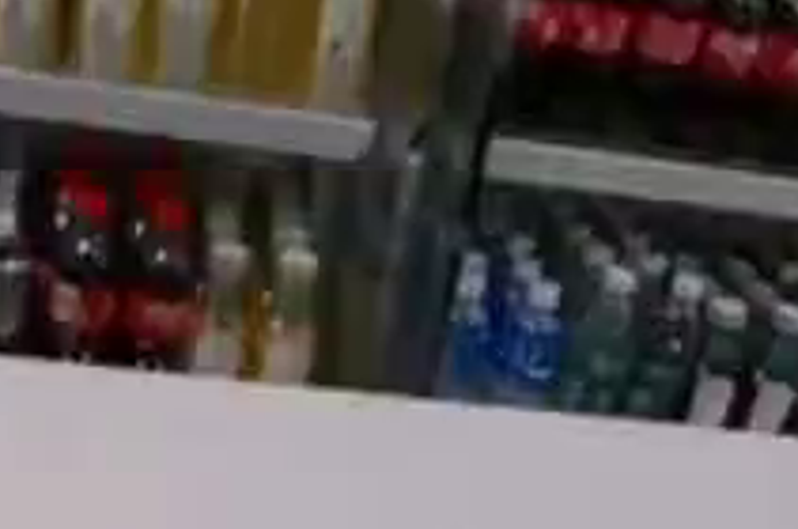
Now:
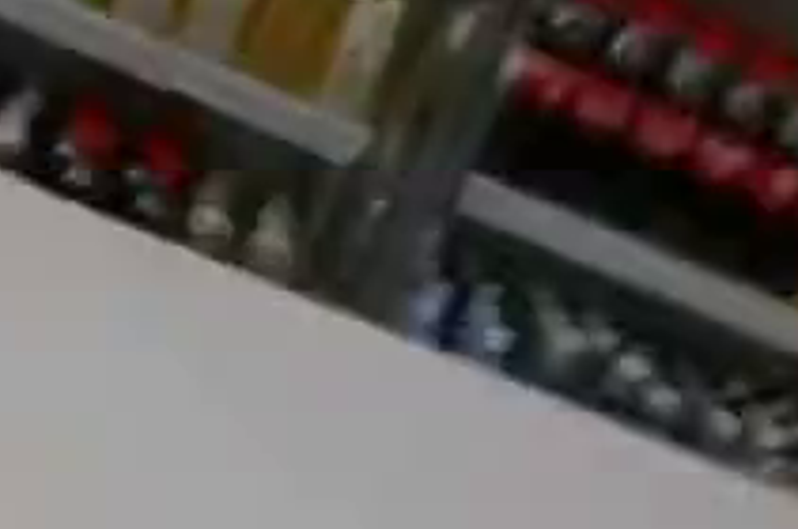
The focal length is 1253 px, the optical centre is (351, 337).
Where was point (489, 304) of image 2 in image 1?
[528, 260]
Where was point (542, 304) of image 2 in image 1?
[583, 243]
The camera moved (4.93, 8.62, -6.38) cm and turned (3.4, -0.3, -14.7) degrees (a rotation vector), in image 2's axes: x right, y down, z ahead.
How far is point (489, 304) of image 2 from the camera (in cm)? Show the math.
Match in image 1: (528, 260)
Lens distortion: small
Without the rotation = (528, 260) rotated by (-3.4, 0.3, 14.7) degrees = (539, 382)
Disparity in y = 382 - 304 = 78 px
Pixels from centre = 382 - 337 = 45 px
Depth = (focal length * move down - pixels from centre * move ahead) / disparity = (1253 * 8.62 - 45 * (-6.38)) / 78 = (10800.86 - (-287.1)) / 78 = 11087.96 / 78 = 142.2 cm
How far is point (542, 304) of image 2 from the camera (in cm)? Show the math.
Match in image 1: (583, 243)
Lens distortion: small
Without the rotation = (583, 243) rotated by (-3.4, 0.3, 14.7) degrees = (596, 379)
Disparity in y = 379 - 304 = 75 px
Pixels from centre = 379 - 337 = 42 px
Depth = (focal length * move down - pixels from centre * move ahead) / disparity = (1253 * 8.62 - 42 * (-6.38)) / 75 = (10800.86 - (-267.96)) / 75 = 11068.82 / 75 = 147.6 cm
